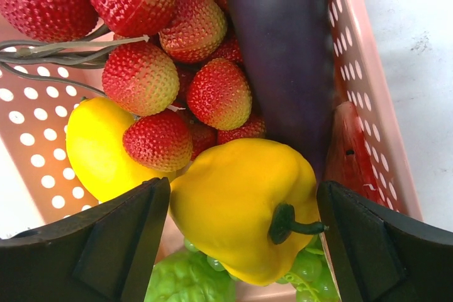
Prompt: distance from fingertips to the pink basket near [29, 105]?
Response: Approximately 154mm

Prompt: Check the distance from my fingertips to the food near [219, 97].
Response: Approximately 48mm

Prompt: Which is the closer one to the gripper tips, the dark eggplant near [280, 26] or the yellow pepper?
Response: The yellow pepper

